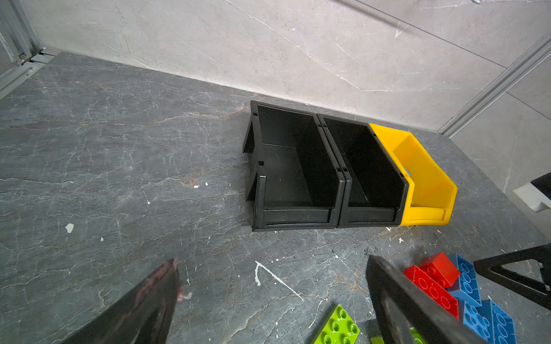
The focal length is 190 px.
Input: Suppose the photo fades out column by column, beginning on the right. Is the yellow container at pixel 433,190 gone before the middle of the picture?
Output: yes
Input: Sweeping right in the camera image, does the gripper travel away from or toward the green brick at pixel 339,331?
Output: toward
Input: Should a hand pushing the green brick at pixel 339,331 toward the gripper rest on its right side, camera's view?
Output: yes
